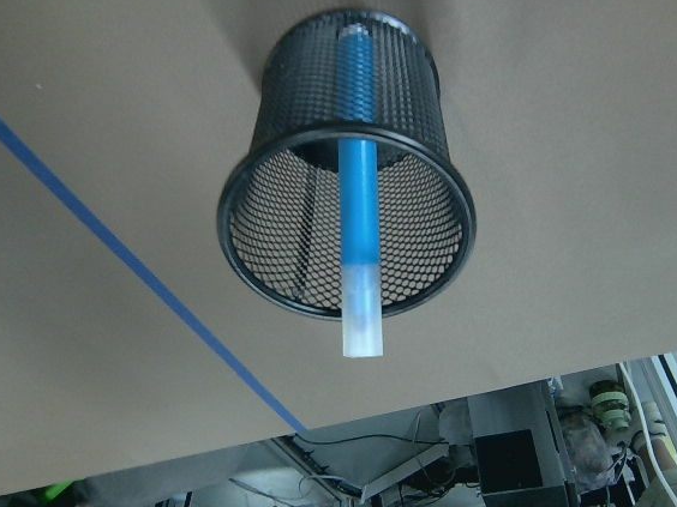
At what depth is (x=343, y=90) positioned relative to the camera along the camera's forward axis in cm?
18.9

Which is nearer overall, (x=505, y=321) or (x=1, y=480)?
(x=505, y=321)

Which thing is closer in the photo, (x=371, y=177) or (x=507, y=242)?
(x=371, y=177)

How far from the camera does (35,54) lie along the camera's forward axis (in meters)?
0.25

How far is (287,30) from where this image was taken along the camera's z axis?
23.9 centimetres

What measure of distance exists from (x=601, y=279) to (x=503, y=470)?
122.3cm

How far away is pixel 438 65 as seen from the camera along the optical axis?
248mm

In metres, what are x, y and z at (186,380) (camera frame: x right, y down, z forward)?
(-0.119, 0.100, 0.438)

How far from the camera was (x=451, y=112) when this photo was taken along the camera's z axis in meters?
0.26

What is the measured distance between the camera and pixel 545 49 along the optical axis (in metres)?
0.24

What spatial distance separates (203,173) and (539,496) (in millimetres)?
1382

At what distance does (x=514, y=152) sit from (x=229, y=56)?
0.478ft

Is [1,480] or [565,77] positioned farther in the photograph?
[1,480]

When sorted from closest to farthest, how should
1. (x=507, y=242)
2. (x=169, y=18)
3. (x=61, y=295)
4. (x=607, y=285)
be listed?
(x=169, y=18), (x=507, y=242), (x=607, y=285), (x=61, y=295)

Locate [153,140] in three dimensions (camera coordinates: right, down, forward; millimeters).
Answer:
(-93, -57, 282)

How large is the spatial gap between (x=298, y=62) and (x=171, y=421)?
37.0cm

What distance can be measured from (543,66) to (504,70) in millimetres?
17

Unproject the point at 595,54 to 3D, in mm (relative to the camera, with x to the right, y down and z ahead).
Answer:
(113, -88, 241)

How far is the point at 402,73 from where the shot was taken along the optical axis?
20.7 cm

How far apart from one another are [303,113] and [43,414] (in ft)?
1.39

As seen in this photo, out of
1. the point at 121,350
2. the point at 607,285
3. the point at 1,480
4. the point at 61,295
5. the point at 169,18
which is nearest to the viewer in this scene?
the point at 169,18

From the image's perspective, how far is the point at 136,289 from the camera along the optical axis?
0.36 m

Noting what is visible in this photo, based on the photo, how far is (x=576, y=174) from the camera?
0.29m
